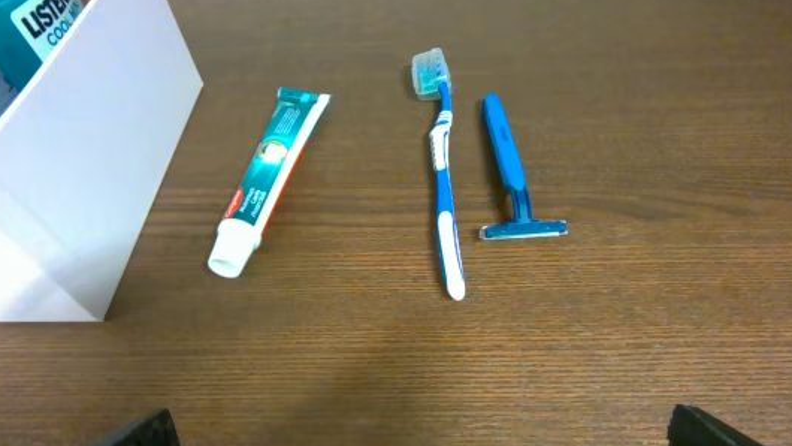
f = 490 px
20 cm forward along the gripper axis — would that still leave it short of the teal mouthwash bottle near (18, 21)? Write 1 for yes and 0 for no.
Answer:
0
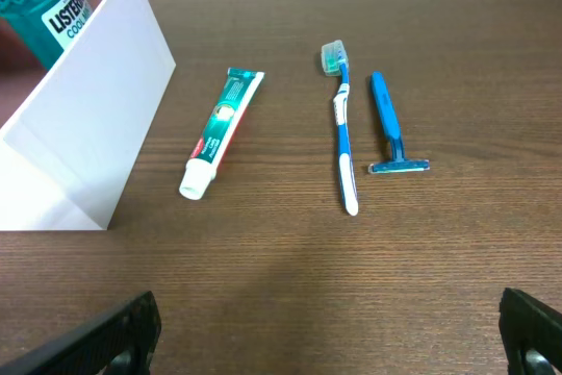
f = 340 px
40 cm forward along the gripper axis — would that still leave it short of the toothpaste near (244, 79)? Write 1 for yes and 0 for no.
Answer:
0
